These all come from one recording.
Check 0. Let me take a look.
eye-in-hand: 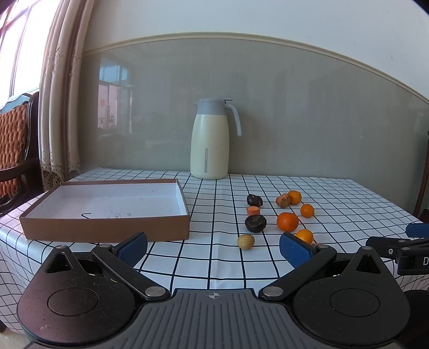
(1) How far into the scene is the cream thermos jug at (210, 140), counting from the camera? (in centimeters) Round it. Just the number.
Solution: 63
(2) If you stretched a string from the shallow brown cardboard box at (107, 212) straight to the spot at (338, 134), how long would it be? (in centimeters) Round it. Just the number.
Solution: 87
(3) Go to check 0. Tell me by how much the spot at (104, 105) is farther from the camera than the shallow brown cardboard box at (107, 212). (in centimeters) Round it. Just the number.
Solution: 32
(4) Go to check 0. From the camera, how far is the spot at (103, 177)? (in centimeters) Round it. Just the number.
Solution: 64
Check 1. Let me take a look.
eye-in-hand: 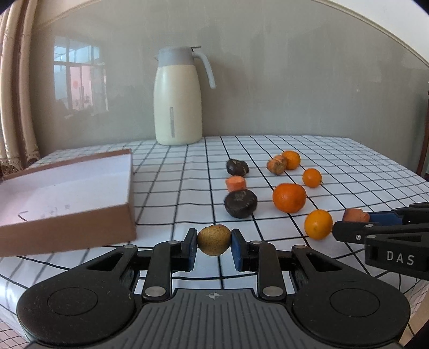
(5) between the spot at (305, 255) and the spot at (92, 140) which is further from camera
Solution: spot at (92, 140)
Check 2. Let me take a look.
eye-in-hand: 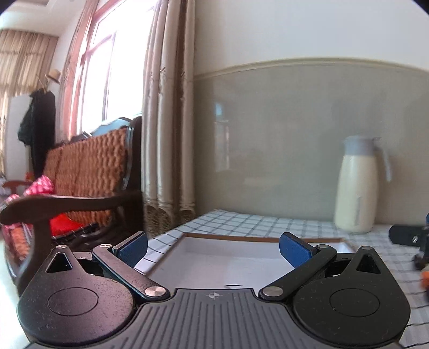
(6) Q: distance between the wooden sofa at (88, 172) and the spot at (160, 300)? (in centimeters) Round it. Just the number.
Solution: 110
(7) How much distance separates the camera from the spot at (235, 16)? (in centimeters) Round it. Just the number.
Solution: 66
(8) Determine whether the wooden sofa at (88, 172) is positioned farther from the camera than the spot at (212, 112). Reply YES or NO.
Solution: YES.
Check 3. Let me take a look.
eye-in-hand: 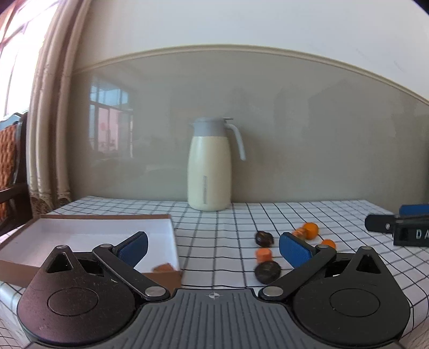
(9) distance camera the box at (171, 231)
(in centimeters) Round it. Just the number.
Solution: 34
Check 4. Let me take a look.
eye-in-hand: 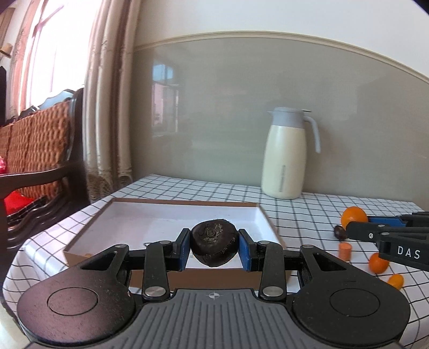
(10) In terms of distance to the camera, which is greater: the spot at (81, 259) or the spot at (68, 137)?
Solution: spot at (68, 137)
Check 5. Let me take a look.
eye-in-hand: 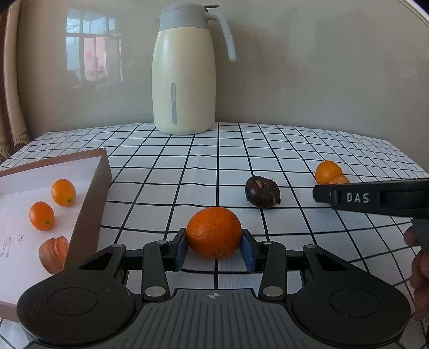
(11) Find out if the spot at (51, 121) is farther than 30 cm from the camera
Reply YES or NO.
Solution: YES.
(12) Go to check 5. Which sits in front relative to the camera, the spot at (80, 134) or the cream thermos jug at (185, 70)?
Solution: cream thermos jug at (185, 70)
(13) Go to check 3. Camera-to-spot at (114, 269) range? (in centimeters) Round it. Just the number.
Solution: 7
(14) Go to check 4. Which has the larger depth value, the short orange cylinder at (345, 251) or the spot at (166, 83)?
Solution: spot at (166, 83)
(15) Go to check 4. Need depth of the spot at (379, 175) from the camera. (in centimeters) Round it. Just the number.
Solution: 57
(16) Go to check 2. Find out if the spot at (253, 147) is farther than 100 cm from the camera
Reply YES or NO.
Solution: NO.
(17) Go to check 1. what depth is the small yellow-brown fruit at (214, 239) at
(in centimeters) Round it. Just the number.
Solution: 13
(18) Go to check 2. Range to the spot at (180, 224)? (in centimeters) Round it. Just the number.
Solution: 75
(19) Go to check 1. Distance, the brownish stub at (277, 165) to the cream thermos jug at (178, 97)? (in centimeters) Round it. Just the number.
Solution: 30
